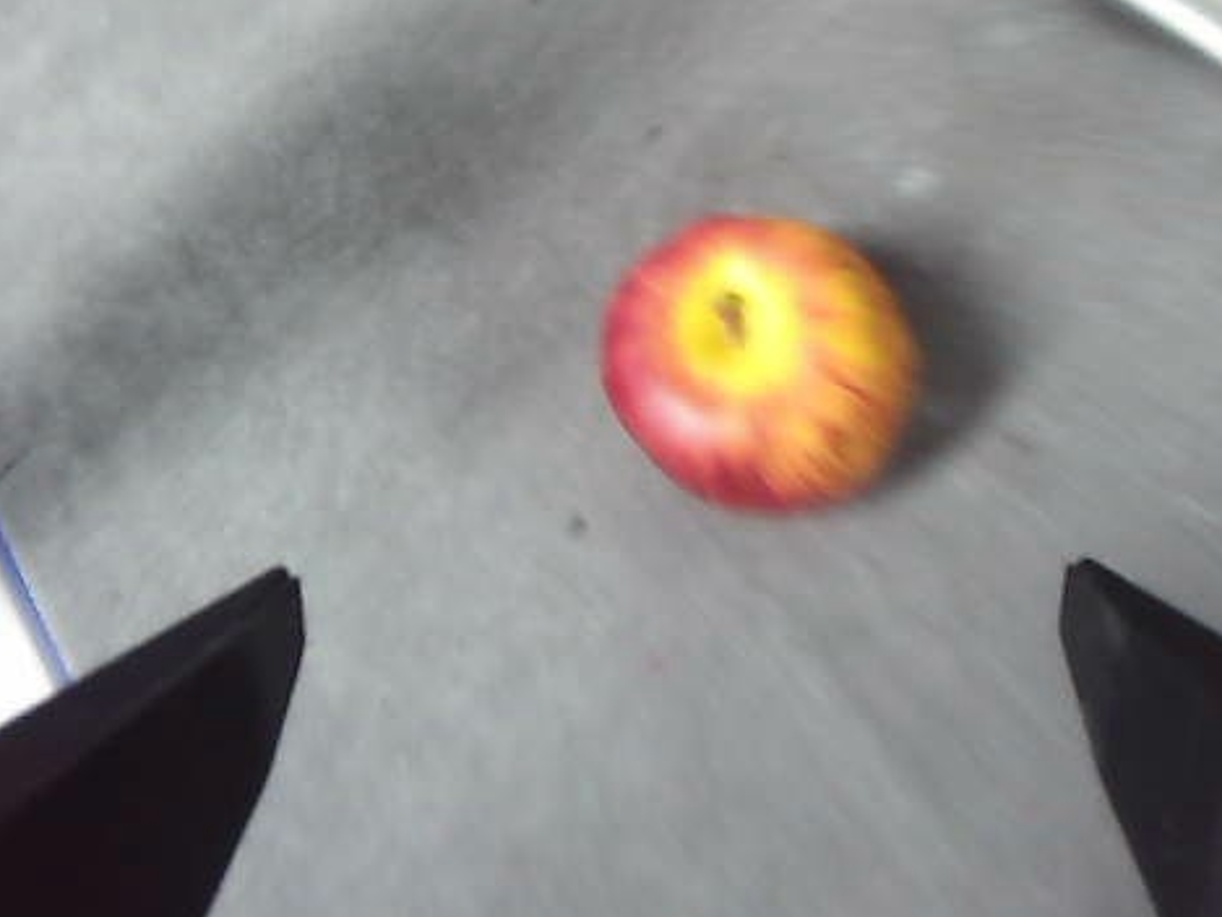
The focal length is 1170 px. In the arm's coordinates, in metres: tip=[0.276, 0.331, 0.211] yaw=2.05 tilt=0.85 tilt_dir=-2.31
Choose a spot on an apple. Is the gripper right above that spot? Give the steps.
Apple: pixel (759, 360)
Spot straight below the gripper: (954, 737)
Gap right in the picture ≈ -0.027 m
Gap up in the picture ≈ 0.075 m
Picture right, in the arm's axes = (cos(yaw), sin(yaw)) = (cos(2.05), sin(2.05)) = (-0.461, 0.887)
Picture up, in the arm's axes = (-sin(yaw), cos(yaw)) = (-0.887, -0.461)
Move = gap right × picture right + gap up × picture up = -0.027 × (-0.461, 0.887) + 0.075 × (-0.887, -0.461) = (-0.054, -0.059) m
Target = tip + move = (0.276, 0.331) + (-0.054, -0.059) = (0.222, 0.272) m
Distance to move = √((-0.054)² + (-0.059)²) = 0.080 m
Lined up (within 0.02 m)? 0.080 ≥ 0.02, so no
